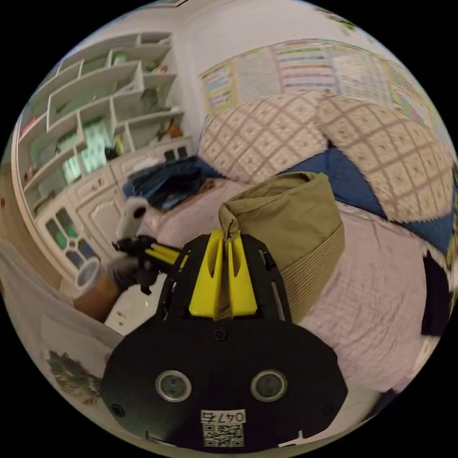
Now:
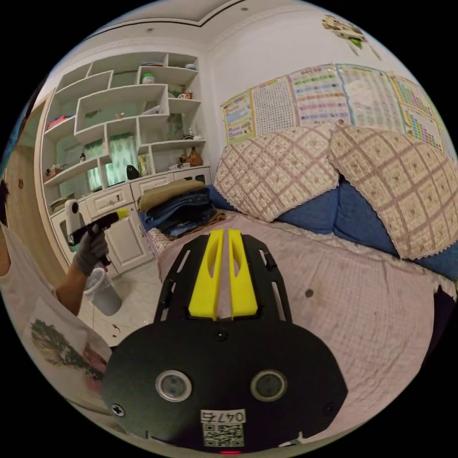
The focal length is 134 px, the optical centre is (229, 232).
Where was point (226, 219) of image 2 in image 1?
[216, 186]
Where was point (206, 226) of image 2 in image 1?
[197, 195]
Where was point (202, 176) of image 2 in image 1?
[185, 147]
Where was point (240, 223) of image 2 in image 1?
[230, 189]
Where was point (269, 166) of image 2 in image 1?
[257, 132]
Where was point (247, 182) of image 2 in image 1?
[234, 149]
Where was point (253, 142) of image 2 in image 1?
[237, 109]
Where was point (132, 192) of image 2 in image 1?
[114, 173]
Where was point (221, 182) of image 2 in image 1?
[207, 150]
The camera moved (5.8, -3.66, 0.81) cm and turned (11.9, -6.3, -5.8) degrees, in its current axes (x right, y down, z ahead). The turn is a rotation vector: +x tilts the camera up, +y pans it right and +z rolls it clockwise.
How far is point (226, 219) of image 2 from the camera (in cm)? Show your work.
Match in image 1: (216, 186)
Lens distortion: small
Without the rotation = (216, 186) rotated by (-11.9, 6.3, 5.8) degrees = (234, 215)
Disparity in x = 234 - 226 = 8 px, too small to triangulate
Depth ≈ 97.5 cm
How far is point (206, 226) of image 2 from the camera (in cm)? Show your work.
Match in image 1: (197, 195)
Lens distortion: small
Without the rotation = (197, 195) rotated by (-11.9, 6.3, 5.8) degrees = (215, 222)
Disparity in x = 215 - 206 = 9 px, too small to triangulate
Depth ≈ 91.6 cm
